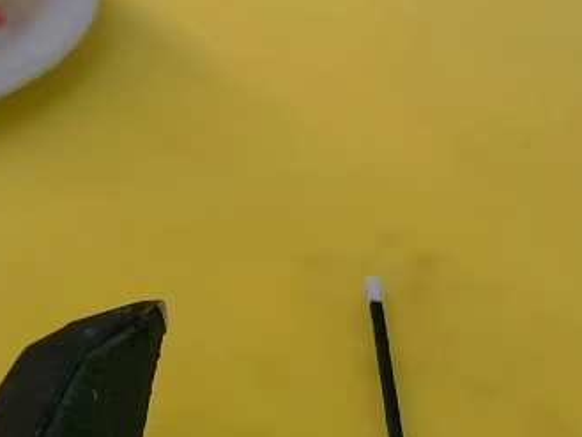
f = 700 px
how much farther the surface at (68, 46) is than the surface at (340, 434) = 5.6 centimetres
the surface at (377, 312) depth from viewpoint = 16.5 centimetres
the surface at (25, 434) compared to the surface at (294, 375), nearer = the surface at (25, 434)
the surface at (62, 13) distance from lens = 20.6 centimetres
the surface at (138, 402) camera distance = 9.4 centimetres
